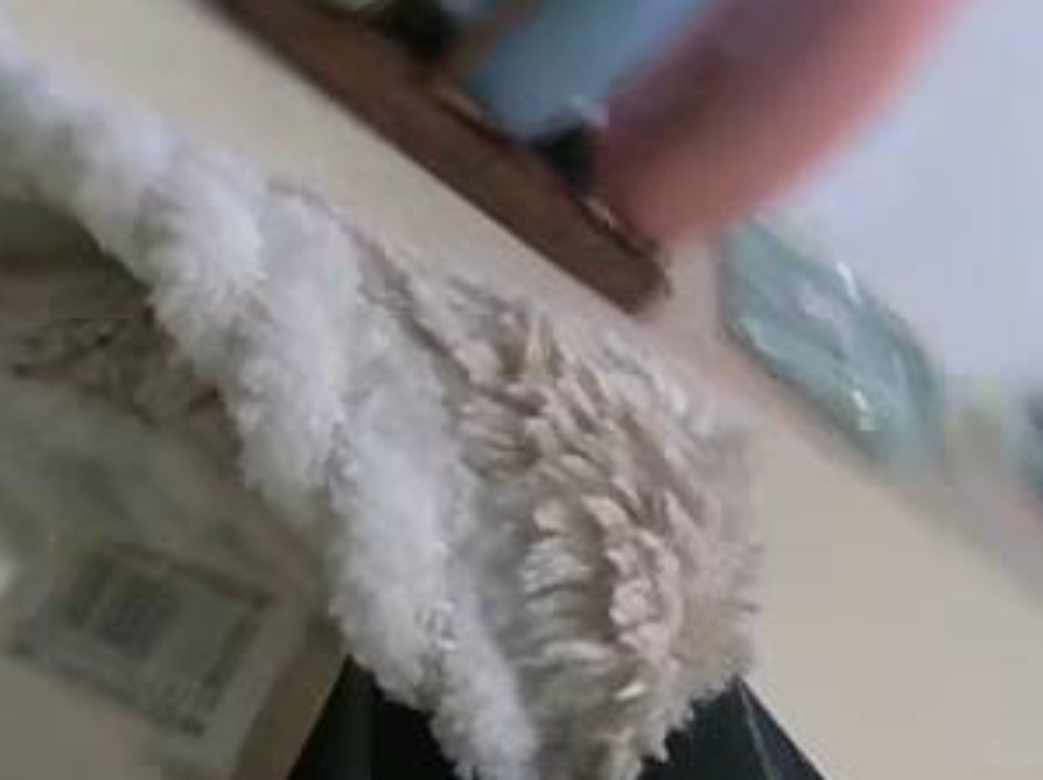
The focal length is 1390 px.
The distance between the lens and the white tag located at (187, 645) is 10 cm.
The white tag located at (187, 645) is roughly 1 cm across.
